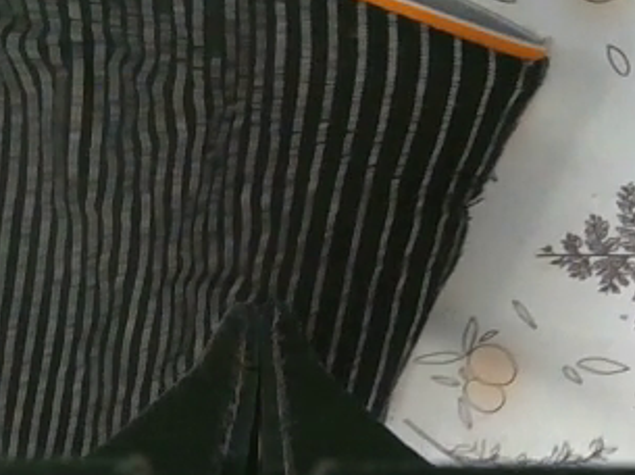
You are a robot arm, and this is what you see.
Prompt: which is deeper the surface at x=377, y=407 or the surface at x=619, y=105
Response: The surface at x=377, y=407.

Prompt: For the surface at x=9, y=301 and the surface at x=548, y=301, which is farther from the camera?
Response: The surface at x=9, y=301.

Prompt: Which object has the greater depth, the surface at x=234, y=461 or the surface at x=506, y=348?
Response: The surface at x=506, y=348.

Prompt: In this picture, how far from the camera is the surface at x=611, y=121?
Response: 15.2 centimetres.

